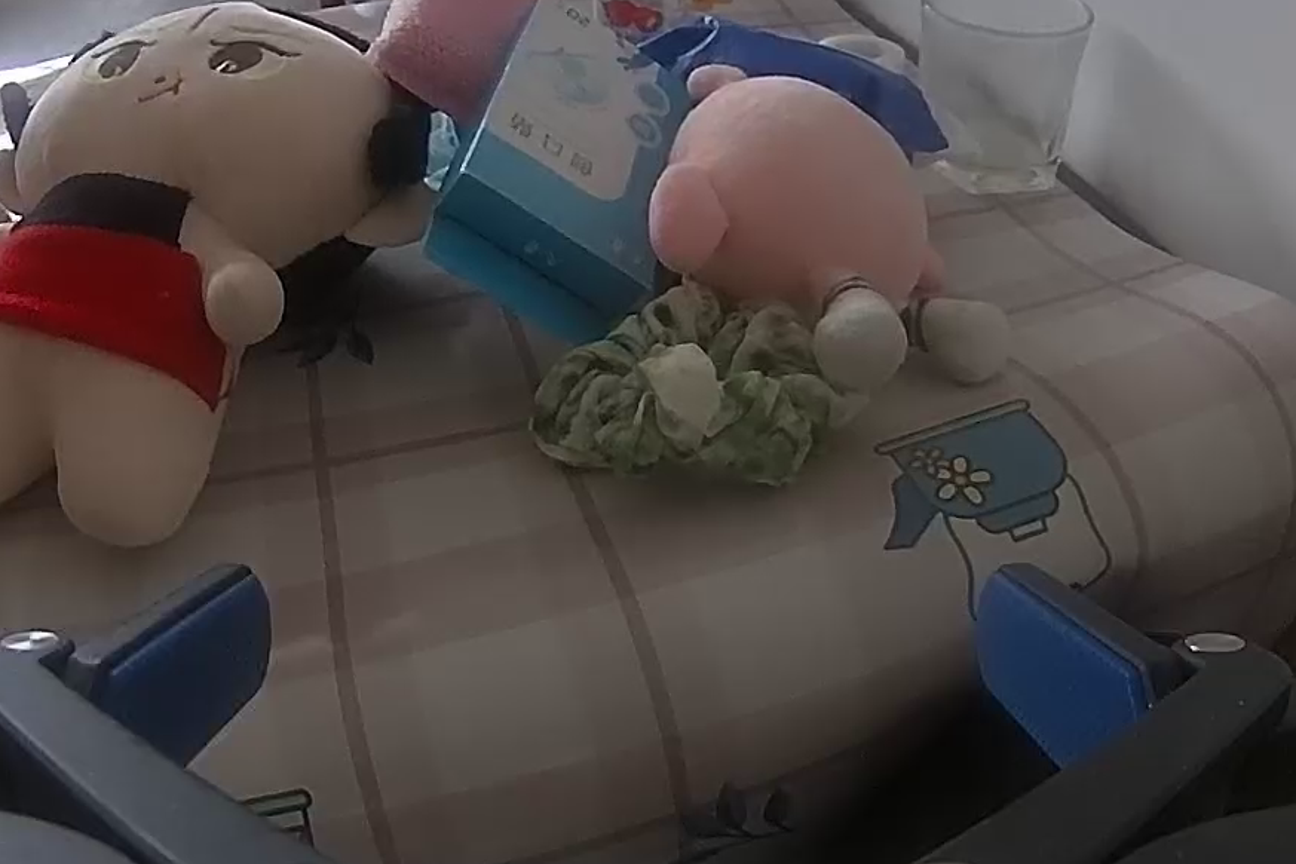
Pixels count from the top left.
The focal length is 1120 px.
Which horizontal direction in the frame leads the plush doll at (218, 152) to the patterned cover at (524, 661)?
Answer:
right
The plush doll is where the box at (541, 218) has to end up. Which way does it move, left or right?
Answer:
left
The teal cloth at (599, 400) stays put; if you carried the plush doll there, would you move it right or left across the image?
Answer:
right
To get to the box at (541, 218), does the patterned cover at (524, 661) need to travel up or down in the frame?
Answer:
up
Quick one: in the image, is the plush doll down or up from the patterned cover at (524, 661)?
Answer:
up
Is the teal cloth at (599, 400) too broad to fit between fingers with a 5 centimeters opening? Answer yes or no.
Answer:
yes
